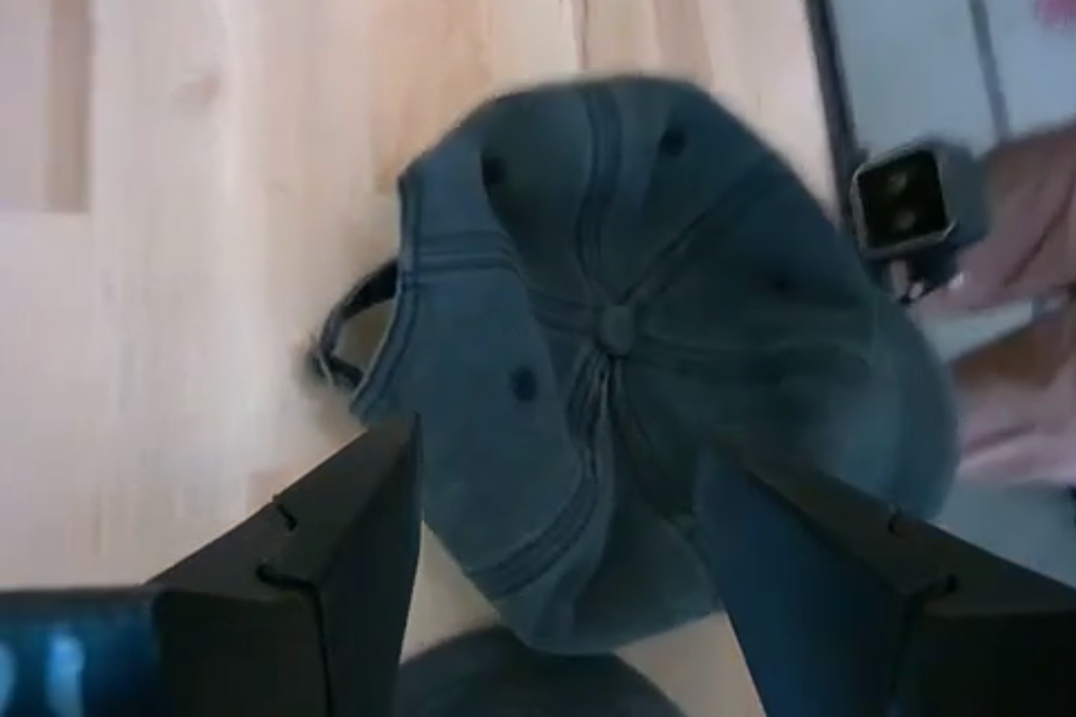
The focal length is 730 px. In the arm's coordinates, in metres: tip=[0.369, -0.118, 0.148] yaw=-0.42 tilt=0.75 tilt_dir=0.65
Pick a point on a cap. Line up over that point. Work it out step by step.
Cap: pixel (652, 316)
Going straight down, the gripper lands at: (353, 496)
Offset right in the image ≈ 0.096 m
Offset up in the image ≈ 0.064 m
Image right, in the arm's axes = (cos(yaw), sin(yaw)) = (cos(-0.42), sin(-0.42)) = (0.913, -0.408)
Image up, in the arm's axes = (-sin(yaw), cos(yaw)) = (0.408, 0.913)
Move = offset right · image right + offset up · image up = 0.096 · (0.913, -0.408) + 0.064 · (0.408, 0.913) = (0.114, 0.019) m
Target = tip + move = (0.369, -0.118) + (0.114, 0.019) = (0.483, -0.099) m
Length of the move = √(0.114² + 0.019²) = 0.116 m
Lined up already (within 0.02 m)? 0.116 ≥ 0.02, so no
